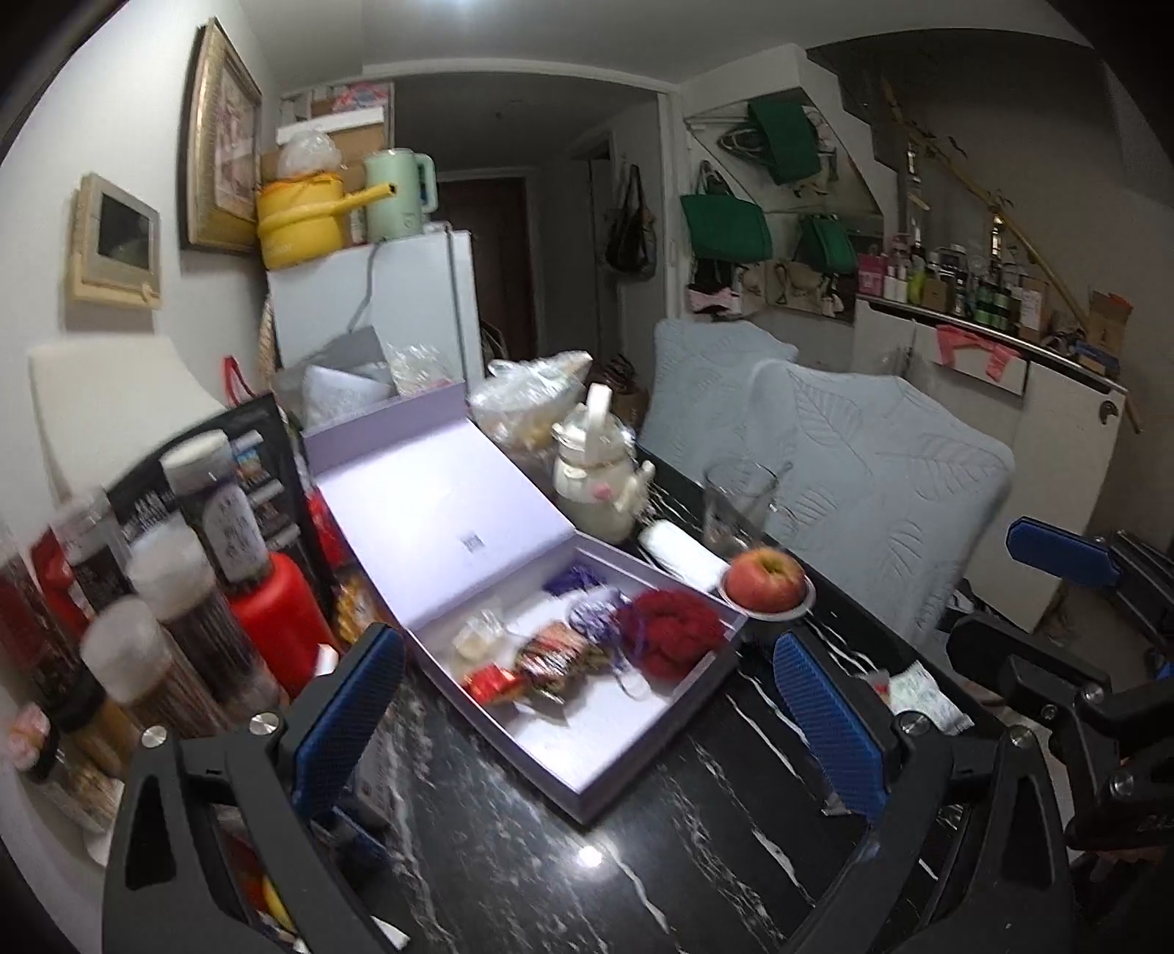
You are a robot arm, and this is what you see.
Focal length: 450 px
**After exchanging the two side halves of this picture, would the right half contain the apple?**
no

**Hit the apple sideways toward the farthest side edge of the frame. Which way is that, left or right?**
left

